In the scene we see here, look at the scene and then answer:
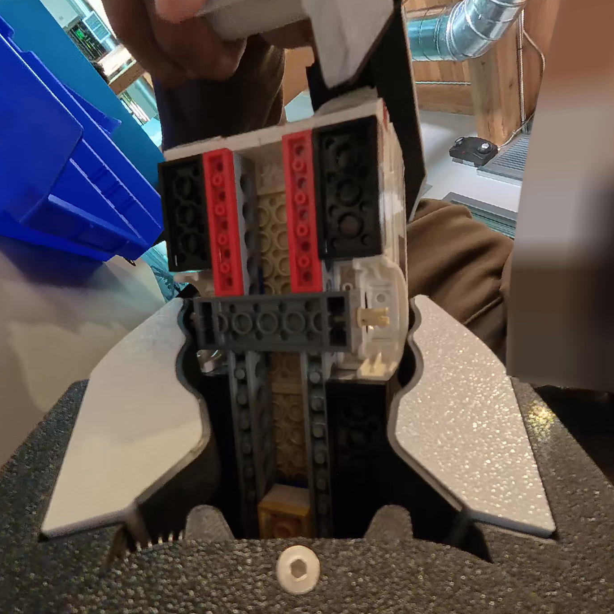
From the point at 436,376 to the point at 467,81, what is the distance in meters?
3.63

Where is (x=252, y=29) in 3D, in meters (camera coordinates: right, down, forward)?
(-0.020, -0.103, 0.140)

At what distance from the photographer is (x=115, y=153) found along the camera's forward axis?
0.44m

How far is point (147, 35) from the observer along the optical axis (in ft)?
0.49

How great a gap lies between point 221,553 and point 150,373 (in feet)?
0.17

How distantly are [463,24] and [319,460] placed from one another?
247.6cm

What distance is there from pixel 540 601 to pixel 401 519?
19 millimetres

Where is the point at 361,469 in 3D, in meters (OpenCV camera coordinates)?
(0.015, 0.045, 0.098)

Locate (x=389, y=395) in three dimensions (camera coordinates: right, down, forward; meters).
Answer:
(0.023, 0.025, 0.098)

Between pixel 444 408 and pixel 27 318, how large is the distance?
0.818 ft

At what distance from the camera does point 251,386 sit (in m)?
0.10

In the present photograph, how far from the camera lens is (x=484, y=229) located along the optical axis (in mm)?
366

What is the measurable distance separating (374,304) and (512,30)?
284.7 cm

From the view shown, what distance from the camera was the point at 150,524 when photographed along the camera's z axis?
62mm

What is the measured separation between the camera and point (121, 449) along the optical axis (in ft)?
0.23

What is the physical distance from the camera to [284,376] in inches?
4.24

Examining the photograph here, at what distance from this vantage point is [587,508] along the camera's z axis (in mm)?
60

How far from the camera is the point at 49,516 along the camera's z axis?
0.188ft
